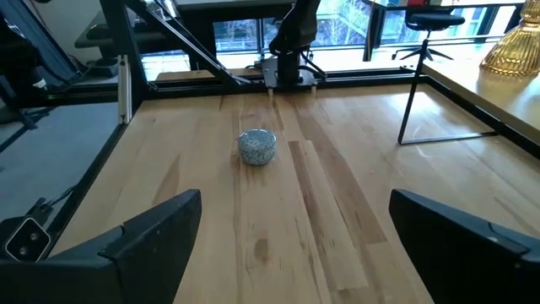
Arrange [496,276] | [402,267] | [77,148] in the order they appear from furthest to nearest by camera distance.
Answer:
[77,148]
[402,267]
[496,276]

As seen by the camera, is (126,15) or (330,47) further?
(330,47)

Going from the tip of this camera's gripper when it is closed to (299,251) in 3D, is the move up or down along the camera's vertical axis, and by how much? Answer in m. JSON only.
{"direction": "down", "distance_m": 0.095}

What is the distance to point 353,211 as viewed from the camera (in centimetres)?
36.7

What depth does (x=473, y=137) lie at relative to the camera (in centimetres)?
51.2

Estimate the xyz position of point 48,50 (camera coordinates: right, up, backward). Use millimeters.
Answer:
(-2630, 1193, -3124)

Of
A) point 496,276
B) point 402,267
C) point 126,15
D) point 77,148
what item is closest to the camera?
point 496,276

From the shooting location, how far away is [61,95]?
2.159 feet

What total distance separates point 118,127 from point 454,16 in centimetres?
315.9

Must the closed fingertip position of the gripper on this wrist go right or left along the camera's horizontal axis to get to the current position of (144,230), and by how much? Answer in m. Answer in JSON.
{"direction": "left", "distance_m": 0.044}

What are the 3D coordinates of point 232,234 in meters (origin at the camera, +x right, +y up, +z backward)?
(-0.053, -0.100, -0.338)

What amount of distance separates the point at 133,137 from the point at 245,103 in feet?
0.81

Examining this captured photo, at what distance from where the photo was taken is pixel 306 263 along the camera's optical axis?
0.999 feet

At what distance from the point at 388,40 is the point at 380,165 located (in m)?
3.38

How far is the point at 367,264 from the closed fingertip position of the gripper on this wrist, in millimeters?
239

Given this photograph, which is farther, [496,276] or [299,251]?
[299,251]

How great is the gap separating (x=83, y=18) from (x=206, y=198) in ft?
12.25

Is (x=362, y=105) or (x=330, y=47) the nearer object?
(x=362, y=105)

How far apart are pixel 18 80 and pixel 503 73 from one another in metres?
0.94

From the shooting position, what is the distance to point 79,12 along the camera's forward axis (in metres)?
3.01

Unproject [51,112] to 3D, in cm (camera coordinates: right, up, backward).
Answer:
(-50.8, 9.2, -61.1)

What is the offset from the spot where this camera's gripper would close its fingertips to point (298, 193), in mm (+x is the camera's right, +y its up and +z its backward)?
(22, -40, -286)

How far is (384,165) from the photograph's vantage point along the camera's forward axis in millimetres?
446

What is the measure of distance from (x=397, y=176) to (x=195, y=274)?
0.32 meters

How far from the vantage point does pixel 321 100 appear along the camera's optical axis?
0.64 meters

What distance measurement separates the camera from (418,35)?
3251mm

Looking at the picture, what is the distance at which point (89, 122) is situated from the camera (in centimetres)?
57.3
